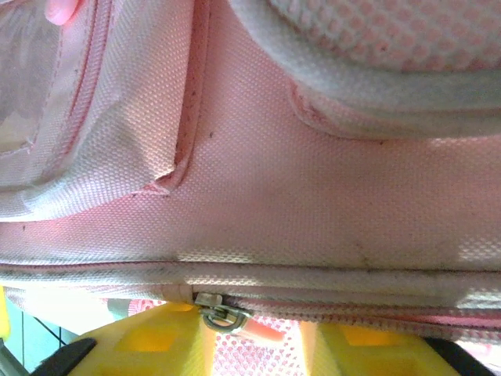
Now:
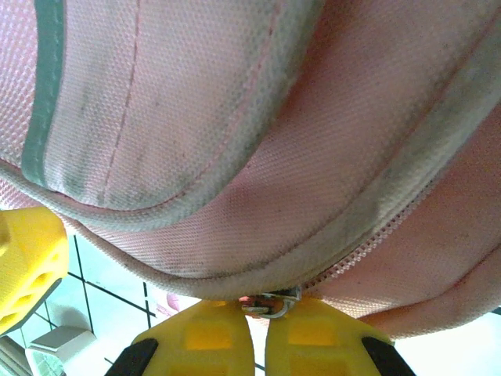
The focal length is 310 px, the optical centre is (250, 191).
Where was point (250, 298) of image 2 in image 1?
on the gripper
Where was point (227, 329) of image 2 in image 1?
on the gripper
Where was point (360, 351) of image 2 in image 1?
on the gripper
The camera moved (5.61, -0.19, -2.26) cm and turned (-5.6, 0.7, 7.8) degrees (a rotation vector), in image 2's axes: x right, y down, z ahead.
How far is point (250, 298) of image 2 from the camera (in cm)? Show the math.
Same point in image 1: it moves with the camera, so can't triangulate
Estimated depth ~ 8.0 cm
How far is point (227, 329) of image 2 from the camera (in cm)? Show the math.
Same point in image 1: it moves with the camera, so can't triangulate
Estimated depth ~ 7.0 cm
